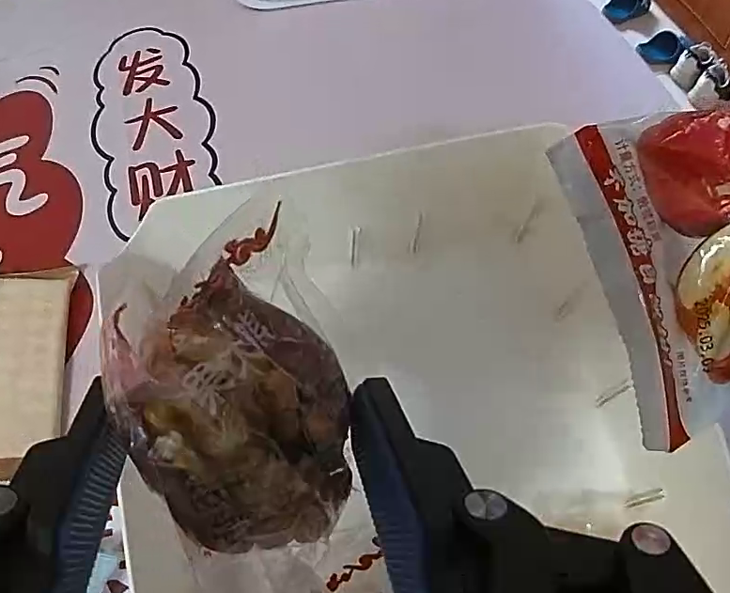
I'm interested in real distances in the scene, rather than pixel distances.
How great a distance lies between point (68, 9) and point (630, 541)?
53.1 cm

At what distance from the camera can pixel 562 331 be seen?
31.0 cm

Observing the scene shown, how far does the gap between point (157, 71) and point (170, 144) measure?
0.075 meters

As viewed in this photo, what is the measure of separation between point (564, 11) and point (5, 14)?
1.663 ft

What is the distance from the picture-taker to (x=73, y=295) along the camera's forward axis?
0.300 meters

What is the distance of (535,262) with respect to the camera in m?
0.325

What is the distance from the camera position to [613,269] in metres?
0.138

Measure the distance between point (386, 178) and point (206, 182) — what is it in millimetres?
134

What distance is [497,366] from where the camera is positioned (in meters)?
0.300

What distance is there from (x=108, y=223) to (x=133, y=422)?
272mm

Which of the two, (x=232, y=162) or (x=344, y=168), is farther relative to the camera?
(x=232, y=162)

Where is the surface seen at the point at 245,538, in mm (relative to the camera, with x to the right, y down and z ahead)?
(-19, 43, 95)

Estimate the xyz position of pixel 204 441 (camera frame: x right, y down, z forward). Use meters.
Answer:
(-0.024, 0.023, 0.084)

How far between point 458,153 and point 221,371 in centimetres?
20.1

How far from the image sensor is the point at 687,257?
0.126 m

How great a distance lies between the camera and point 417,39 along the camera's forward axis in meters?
0.406

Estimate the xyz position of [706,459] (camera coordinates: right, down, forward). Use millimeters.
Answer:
(151, 71, 212)

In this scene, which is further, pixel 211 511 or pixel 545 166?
pixel 545 166

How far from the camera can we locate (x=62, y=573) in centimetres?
6.7

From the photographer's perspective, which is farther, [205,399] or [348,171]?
[348,171]

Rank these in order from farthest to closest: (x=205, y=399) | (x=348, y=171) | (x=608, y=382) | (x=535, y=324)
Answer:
(x=535, y=324)
(x=608, y=382)
(x=348, y=171)
(x=205, y=399)

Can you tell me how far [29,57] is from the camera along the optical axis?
0.383 m

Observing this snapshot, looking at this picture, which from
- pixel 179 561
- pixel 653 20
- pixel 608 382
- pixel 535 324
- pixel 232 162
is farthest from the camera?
pixel 653 20
